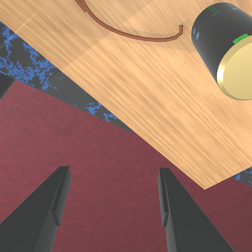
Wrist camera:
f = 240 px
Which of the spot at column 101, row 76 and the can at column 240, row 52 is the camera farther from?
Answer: The spot at column 101, row 76
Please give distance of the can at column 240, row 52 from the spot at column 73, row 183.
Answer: 5.6 ft
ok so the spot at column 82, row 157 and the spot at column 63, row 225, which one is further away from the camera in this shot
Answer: The spot at column 63, row 225
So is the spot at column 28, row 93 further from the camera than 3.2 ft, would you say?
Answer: Yes
